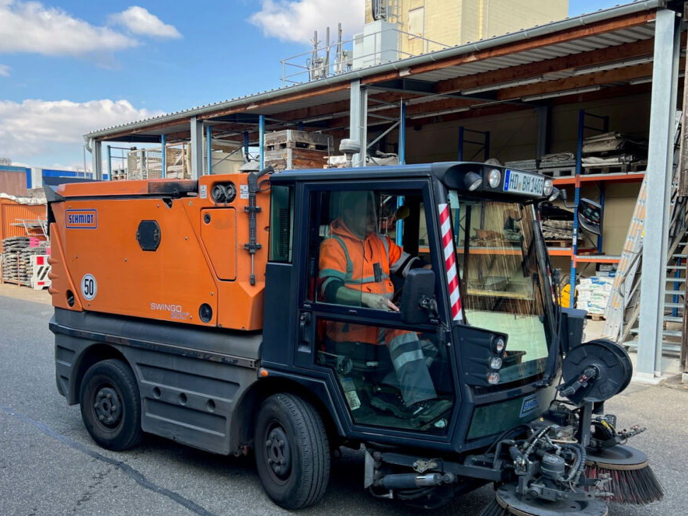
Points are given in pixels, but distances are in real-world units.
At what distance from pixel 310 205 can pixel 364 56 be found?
24.5 m

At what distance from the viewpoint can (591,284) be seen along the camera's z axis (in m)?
13.6

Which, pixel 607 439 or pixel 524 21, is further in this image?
pixel 524 21

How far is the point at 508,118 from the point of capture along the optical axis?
54.3 feet

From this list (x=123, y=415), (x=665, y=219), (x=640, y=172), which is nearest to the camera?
(x=123, y=415)

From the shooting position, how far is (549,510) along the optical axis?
3.22 meters

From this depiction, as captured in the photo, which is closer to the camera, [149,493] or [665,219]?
[149,493]

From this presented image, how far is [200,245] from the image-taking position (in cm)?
464

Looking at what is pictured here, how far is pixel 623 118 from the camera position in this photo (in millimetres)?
14556

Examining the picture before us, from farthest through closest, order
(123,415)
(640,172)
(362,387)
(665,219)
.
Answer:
(640,172), (665,219), (123,415), (362,387)

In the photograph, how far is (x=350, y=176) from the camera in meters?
3.99

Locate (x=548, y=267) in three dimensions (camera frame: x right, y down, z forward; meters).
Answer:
(1.40, 0.07, 4.41)

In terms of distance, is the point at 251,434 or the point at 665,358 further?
the point at 665,358

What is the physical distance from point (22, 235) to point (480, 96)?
18.1 m

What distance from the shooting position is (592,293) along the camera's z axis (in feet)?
44.4

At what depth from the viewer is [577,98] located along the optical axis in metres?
14.9

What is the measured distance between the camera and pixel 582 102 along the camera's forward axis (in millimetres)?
15076

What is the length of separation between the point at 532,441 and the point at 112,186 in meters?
3.80

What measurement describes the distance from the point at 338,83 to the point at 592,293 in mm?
6945

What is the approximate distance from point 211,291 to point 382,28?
2516cm

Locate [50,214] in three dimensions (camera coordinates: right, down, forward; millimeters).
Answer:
(-2784, -408, 5918)

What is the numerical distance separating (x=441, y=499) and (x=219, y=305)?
200 cm

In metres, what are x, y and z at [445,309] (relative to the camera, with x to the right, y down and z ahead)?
(0.56, 0.29, 3.52)
